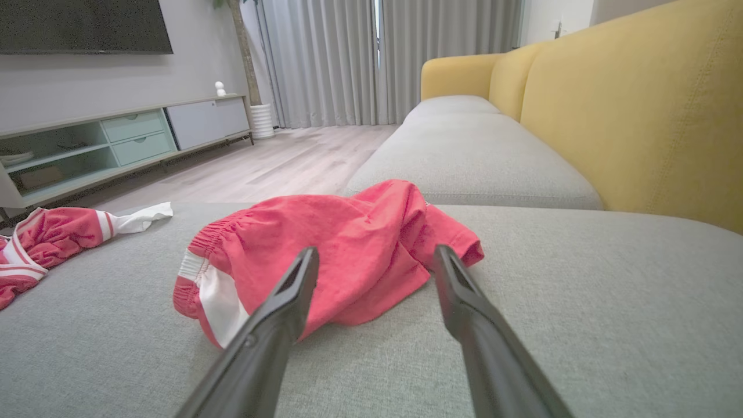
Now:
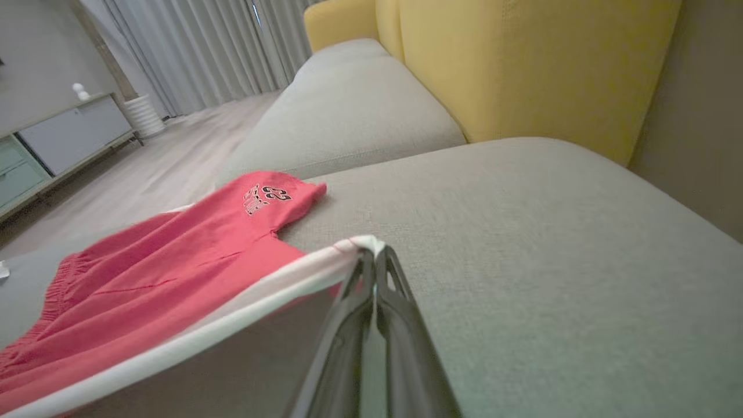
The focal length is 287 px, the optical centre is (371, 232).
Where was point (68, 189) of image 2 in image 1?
[184, 164]
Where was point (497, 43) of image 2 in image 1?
[675, 124]
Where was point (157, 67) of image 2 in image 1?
[283, 84]
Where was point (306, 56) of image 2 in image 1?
[412, 102]
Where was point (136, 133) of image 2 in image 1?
[250, 133]
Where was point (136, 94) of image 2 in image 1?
[260, 101]
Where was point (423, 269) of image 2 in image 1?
[637, 317]
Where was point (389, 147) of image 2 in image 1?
[526, 196]
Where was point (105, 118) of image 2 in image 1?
[232, 114]
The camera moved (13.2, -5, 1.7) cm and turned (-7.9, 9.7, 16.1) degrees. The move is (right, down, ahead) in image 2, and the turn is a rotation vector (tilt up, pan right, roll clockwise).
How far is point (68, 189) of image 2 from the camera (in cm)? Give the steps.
Same point in image 1: (184, 164)
Lens distortion: too large to triangulate
Estimated depth ≈ 203.7 cm
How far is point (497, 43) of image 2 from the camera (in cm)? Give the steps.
Same point in image 1: (675, 124)
Lens distortion: too large to triangulate
Estimated depth ≈ 44.7 cm
